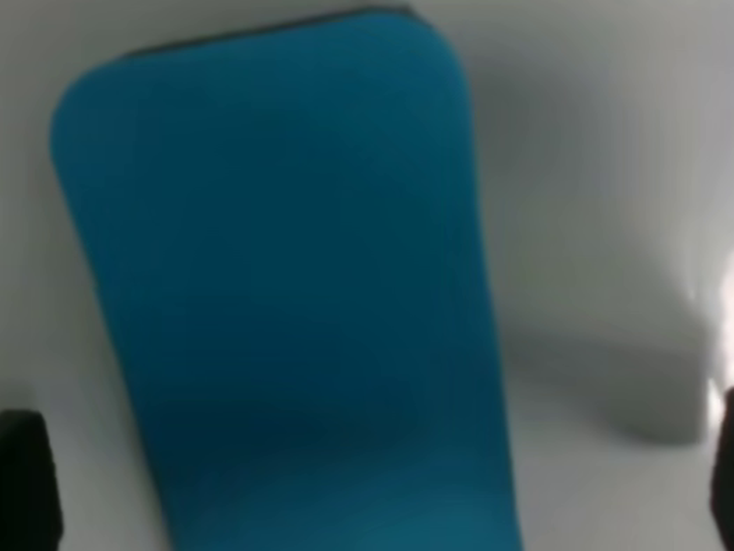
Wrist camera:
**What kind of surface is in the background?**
A smooth, pale grey surface

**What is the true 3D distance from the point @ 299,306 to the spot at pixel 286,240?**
Approximately 0.9 cm

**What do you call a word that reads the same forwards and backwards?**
It is called a palindrome.

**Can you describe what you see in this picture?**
I see a blurry close-up of a blue, rounded-corner object on a pale grey surface, with dark gripper tips at the lower left and right edges.

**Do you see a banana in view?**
No, I don't see a banana.

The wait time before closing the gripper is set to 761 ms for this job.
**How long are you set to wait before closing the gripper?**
I'm set to wait 761 ms before closing the gripper.

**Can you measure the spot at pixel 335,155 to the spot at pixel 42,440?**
Approximately 5.4 cm

